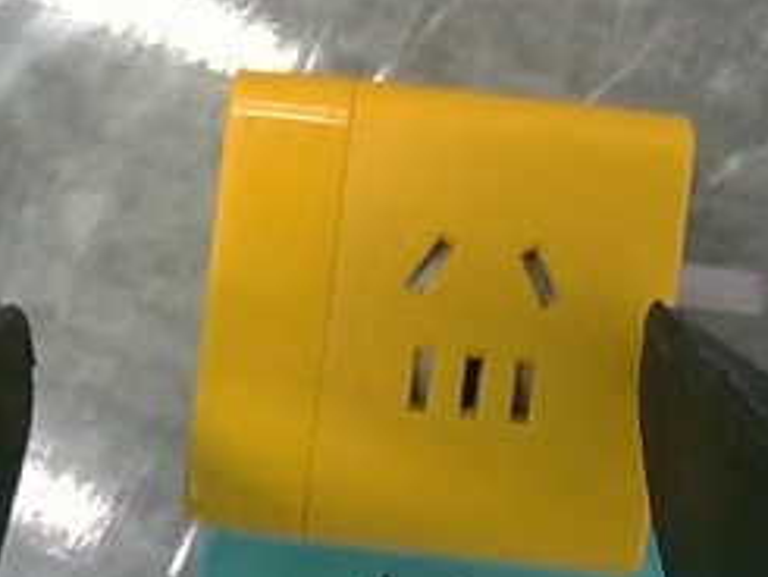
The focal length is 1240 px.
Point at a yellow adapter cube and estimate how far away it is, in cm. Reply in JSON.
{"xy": [443, 264], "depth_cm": 15.4}
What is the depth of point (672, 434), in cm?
13.2
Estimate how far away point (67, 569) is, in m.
0.214
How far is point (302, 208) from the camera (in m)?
0.153
